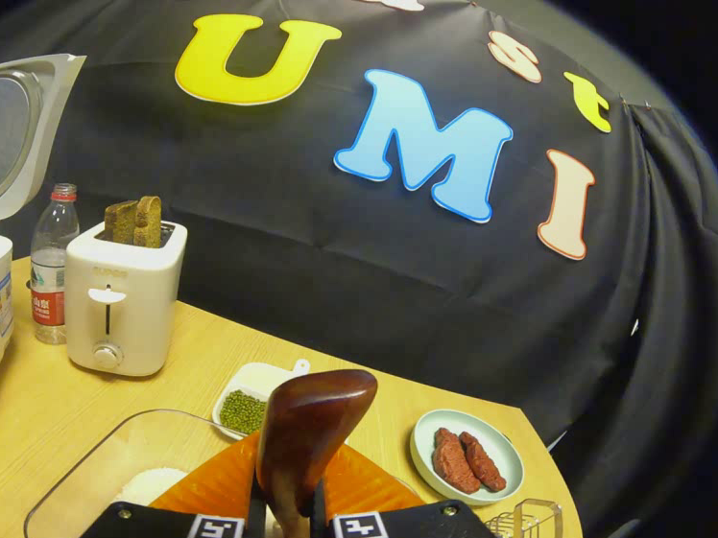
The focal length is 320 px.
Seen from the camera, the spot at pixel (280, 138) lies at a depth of 510 mm.
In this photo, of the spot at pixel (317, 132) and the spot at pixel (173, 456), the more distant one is the spot at pixel (317, 132).
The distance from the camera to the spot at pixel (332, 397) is 69 mm.
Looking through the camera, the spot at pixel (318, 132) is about 521 mm away.
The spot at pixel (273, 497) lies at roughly 75 mm from the camera.
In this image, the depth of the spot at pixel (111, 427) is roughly 172 mm.
